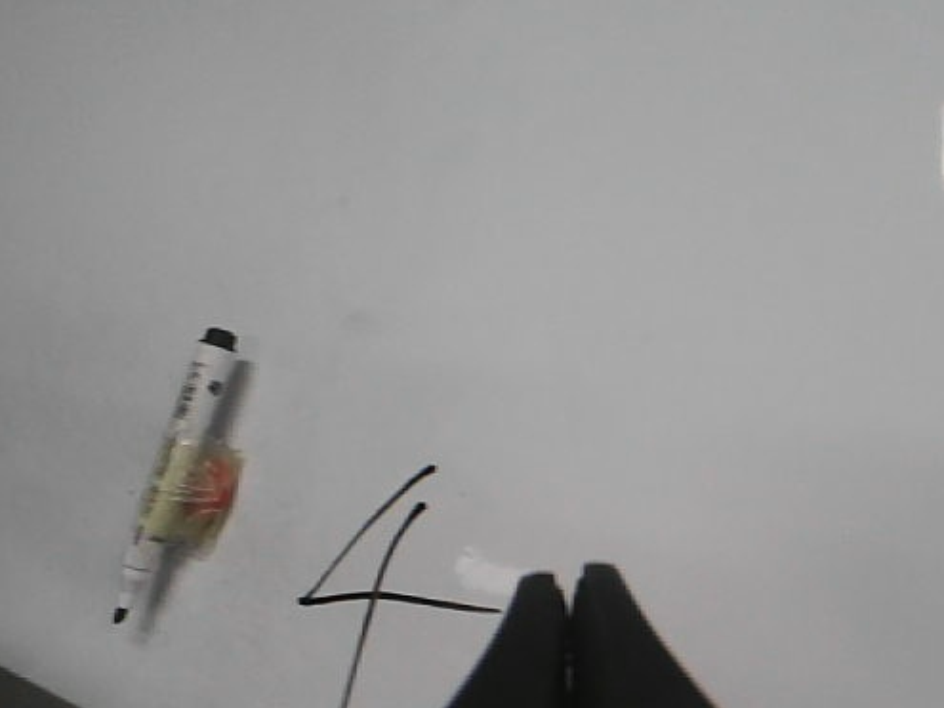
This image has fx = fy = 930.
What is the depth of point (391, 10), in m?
0.443
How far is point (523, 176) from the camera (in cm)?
38.4
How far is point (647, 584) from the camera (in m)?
0.316
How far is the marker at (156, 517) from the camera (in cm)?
40.0
